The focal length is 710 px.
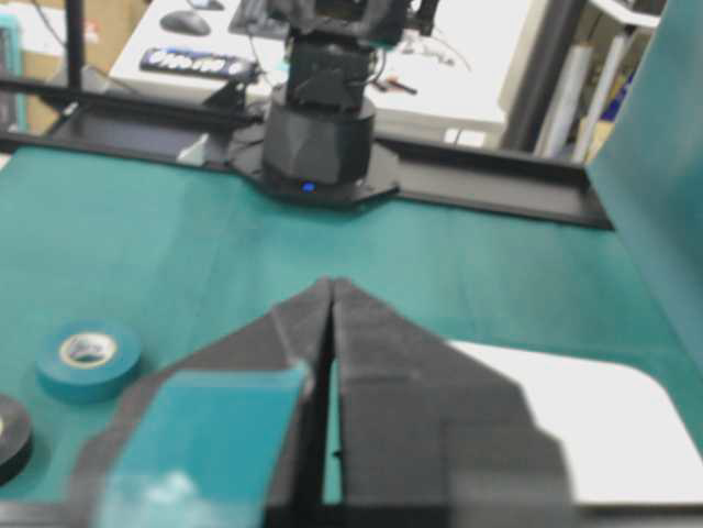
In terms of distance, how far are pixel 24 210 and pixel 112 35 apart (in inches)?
61.86

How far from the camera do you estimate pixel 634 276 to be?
77.7 cm

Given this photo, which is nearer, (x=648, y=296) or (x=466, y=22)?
(x=648, y=296)

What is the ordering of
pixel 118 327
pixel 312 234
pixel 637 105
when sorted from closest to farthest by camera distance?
pixel 118 327, pixel 312 234, pixel 637 105

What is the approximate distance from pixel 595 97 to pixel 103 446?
3.20 metres

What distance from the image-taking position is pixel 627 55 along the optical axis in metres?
3.24

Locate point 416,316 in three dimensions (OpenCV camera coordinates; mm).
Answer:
(63, 38, 643)

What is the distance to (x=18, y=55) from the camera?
7.030 ft

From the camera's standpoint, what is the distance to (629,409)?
55.4 cm

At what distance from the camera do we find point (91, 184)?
75.0 centimetres

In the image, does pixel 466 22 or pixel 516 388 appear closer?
pixel 516 388

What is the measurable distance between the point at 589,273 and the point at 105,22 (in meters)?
1.76

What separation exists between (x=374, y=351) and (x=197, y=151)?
75.7 cm

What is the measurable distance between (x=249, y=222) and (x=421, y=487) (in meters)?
0.67

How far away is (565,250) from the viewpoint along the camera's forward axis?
0.80 meters

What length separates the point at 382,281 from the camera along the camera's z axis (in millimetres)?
684

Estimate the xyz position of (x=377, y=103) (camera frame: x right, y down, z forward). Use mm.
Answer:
(54, -301, 1265)

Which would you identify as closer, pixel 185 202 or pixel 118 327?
pixel 118 327

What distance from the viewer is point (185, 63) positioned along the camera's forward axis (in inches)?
47.73

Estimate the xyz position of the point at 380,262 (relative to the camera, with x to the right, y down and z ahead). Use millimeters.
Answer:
(34, -12, 713)

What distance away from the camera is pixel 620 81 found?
10.588 ft

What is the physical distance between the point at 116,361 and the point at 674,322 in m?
0.52

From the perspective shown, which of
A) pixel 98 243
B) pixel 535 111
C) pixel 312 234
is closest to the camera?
pixel 98 243
